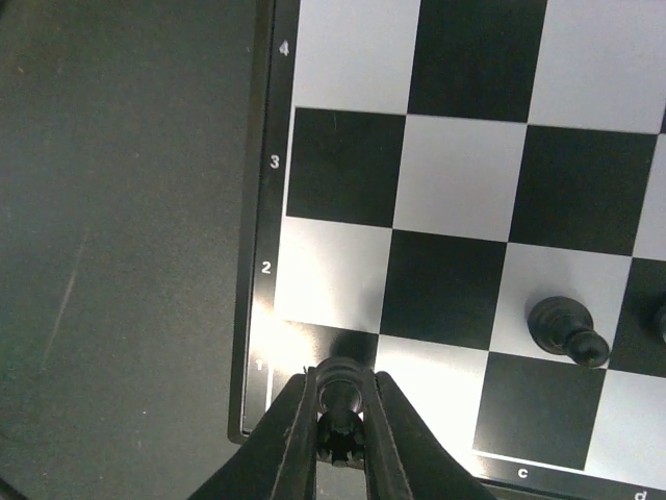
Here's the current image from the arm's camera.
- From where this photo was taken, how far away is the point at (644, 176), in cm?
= 10.3
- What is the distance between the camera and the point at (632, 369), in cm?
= 11.0
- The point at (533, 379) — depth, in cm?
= 11.5
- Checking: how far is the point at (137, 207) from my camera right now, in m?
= 0.145
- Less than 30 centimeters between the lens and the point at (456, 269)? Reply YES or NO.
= YES
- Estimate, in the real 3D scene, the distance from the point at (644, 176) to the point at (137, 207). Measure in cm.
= 15.5
